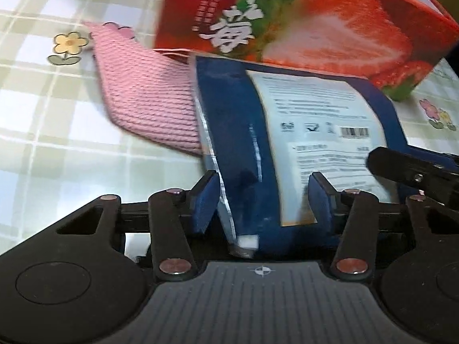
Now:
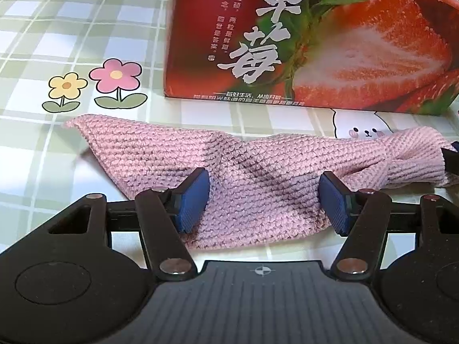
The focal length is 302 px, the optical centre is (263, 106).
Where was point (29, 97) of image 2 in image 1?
[36, 51]
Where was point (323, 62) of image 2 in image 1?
[290, 40]
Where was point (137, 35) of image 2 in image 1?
[133, 4]
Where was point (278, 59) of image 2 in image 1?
[251, 34]
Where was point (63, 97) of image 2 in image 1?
[66, 53]
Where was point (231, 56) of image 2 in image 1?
[211, 29]
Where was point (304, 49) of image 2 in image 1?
[274, 28]
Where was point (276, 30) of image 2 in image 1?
[251, 10]
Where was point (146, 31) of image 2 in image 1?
[141, 0]
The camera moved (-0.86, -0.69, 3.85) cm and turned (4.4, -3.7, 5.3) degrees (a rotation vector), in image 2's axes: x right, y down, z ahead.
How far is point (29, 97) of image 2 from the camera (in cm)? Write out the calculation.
In image 1: (36, 51)
Lens distortion: too large to triangulate
Depth ≈ 16.4 cm
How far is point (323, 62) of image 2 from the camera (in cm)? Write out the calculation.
In image 1: (290, 40)
Lens distortion: small
Corrected for the turn = (290, 40) rotated by (-4.4, 3.7, -5.3) degrees = (304, 60)
Disparity in x = 304 - 323 = -19 px
Pixels from centre = 304 - 263 = 41 px
Depth = (focal length · move right - pixels from centre · move ahead) / disparity = (302 · (-0.86) - 41 · 3.85) / (-19) = (-259.72 - 157.85) / (-19) = -417.57 / (-19) = 22.0 cm
